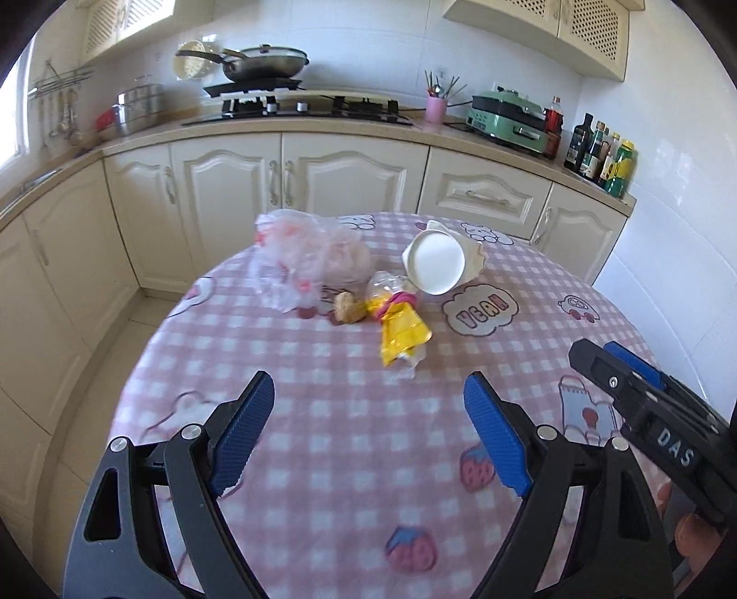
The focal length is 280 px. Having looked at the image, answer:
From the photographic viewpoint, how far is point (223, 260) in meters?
0.968

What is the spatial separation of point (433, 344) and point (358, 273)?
8.9 cm

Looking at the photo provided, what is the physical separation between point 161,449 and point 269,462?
0.302 feet

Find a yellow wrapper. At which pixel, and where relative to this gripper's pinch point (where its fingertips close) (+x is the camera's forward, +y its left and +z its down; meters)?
[401,330], offset (0.059, -0.023, -0.014)

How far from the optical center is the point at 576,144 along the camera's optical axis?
77.6cm

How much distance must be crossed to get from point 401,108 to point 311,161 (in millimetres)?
641

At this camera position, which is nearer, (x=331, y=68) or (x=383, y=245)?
(x=383, y=245)

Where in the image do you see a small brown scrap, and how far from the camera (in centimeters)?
(347, 308), 22.9 centimeters

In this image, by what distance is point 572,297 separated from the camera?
30.3cm

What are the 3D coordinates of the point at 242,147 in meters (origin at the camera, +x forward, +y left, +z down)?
(0.688, 0.364, -0.443)

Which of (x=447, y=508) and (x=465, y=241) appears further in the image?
(x=465, y=241)

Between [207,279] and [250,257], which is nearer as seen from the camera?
[207,279]

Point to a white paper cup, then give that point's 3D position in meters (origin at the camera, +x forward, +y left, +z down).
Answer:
(438,263), at (0.232, -0.058, -0.030)

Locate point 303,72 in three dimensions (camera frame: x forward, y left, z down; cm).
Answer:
(94.8, 28.7, -101.3)

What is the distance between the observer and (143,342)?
3.099 feet

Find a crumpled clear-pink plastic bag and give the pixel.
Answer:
[307,251]

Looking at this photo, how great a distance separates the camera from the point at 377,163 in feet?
2.368

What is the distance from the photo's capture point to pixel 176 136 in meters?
0.636

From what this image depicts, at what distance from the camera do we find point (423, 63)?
90.1 cm

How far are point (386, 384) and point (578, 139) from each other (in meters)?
1.205

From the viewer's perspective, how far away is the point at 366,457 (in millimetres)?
152

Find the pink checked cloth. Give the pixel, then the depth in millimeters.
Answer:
(323, 466), 144 millimeters
